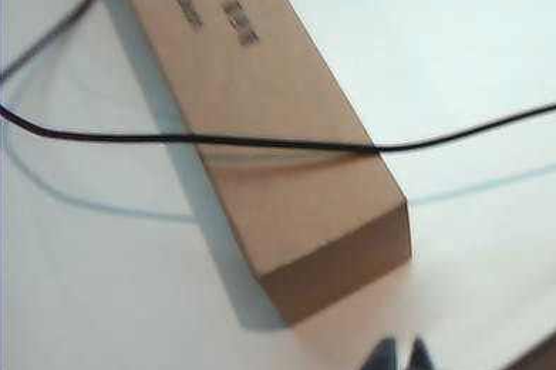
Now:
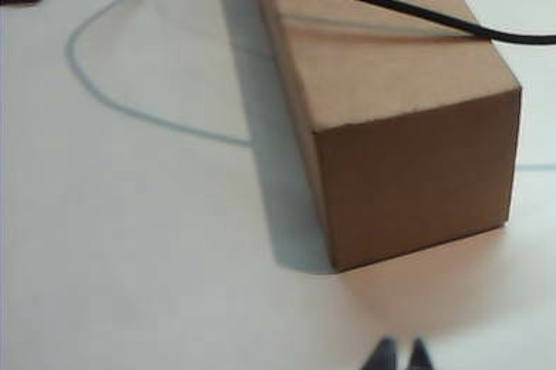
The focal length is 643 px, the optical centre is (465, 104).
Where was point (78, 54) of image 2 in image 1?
[16, 145]
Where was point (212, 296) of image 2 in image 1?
[201, 364]
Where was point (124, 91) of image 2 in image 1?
[69, 182]
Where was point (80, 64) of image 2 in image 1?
[19, 159]
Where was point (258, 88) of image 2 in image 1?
[186, 157]
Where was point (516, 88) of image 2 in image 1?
[403, 202]
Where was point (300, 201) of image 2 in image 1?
[248, 266]
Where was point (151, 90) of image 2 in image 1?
[92, 176]
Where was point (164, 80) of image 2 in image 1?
[100, 163]
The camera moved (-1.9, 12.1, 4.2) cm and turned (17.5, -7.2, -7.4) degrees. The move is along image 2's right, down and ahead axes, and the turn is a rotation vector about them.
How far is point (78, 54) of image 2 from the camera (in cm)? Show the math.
Same point in image 1: (16, 145)
Lens distortion: small
With the camera's turn undone = (16, 145) rotated by (-17.5, 7.2, 7.4) degrees = (94, 287)
Parallax in y = 287 - 54 = 233 px
Pixels from centre = 287 - 104 = 183 px
Depth = (focal length · move down - pixels from centre · move ahead) / parallax = (643 · 12.1 - 183 · 4.2) / 233 = (7780.3 - 768.6) / 233 = 7011.7 / 233 = 30.1 cm
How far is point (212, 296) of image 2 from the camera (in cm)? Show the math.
Same point in image 1: (201, 364)
Lens distortion: small
With the camera's turn undone = (201, 364) rotated by (-17.5, 7.2, 7.4) degrees = (205, 572)
Parallax in y = 572 - 296 = 276 px
Pixels from centre = 572 - 104 = 468 px
Depth = (focal length · move down - pixels from centre · move ahead) / parallax = (643 · 12.1 - 468 · 4.2) / 276 = (7780.3 - 1965.6) / 276 = 5814.7 / 276 = 21.1 cm
